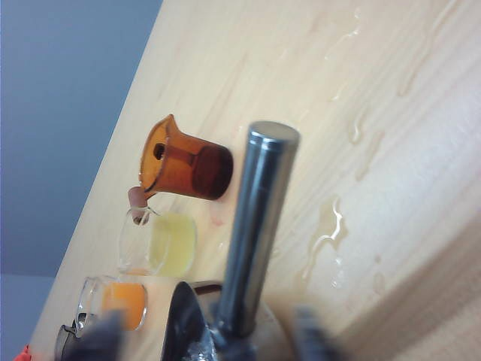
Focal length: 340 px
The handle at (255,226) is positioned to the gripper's right.
